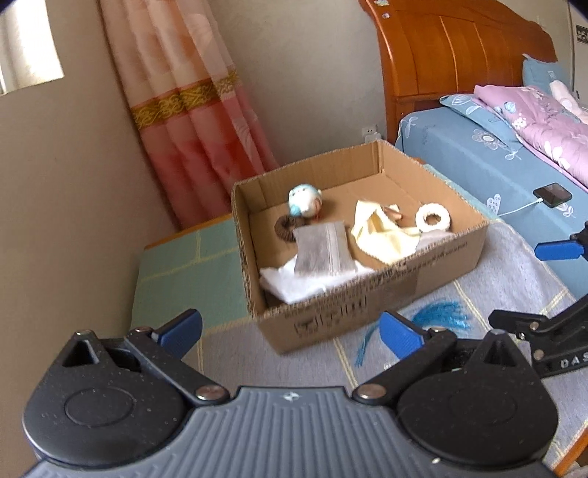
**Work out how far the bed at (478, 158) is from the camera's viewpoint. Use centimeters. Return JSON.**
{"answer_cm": 66.2}

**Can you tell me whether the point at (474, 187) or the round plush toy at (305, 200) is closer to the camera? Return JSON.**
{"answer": "round plush toy at (305, 200)"}

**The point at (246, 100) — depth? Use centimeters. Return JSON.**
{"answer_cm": 78.4}

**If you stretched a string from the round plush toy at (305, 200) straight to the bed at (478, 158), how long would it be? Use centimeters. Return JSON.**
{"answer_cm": 66.5}

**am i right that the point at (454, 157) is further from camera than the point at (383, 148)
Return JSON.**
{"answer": true}

